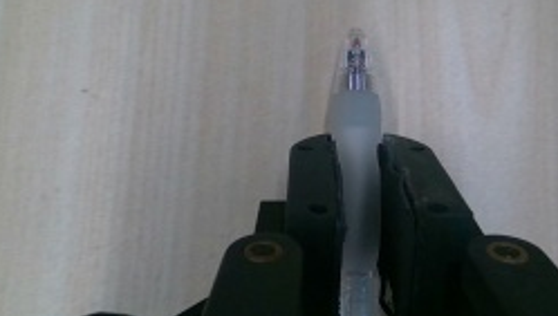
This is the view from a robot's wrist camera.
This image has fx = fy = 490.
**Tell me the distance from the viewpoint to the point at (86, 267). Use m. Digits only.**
0.121

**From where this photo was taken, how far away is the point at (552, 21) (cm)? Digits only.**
11.4

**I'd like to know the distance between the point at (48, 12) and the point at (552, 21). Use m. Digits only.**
0.130

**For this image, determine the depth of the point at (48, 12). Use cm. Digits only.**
13.3

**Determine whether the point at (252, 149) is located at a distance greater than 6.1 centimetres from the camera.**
yes

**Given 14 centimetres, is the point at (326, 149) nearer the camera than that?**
yes

